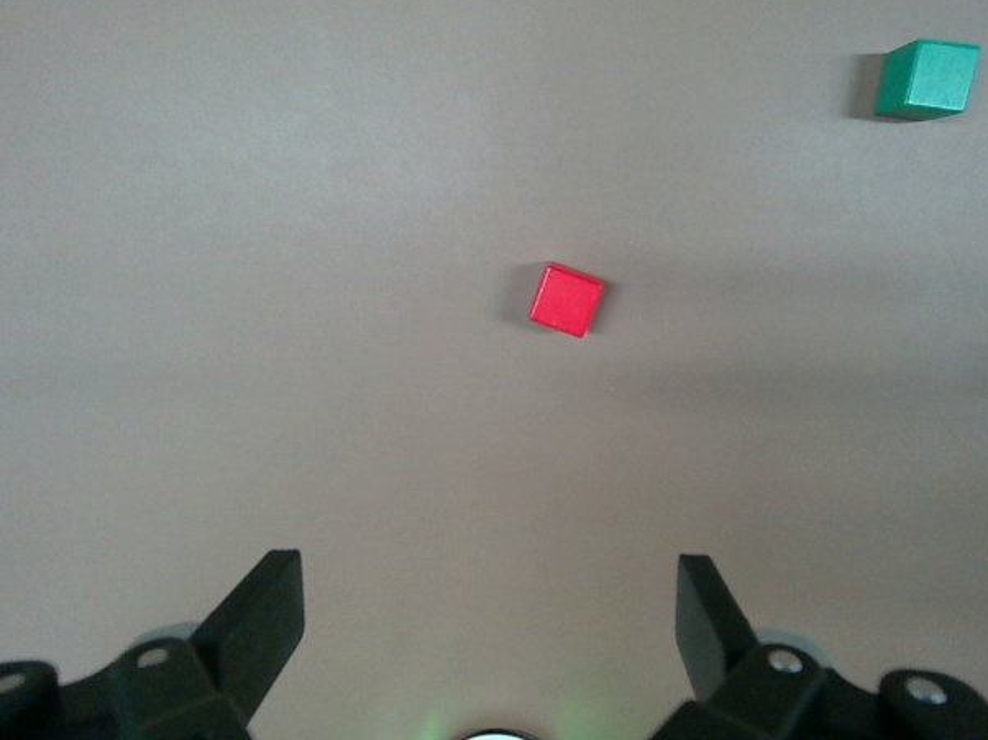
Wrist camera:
Q1. how far from the red cube @ (x=568, y=301) are the gripper tips right now
A1. ~39.5 centimetres

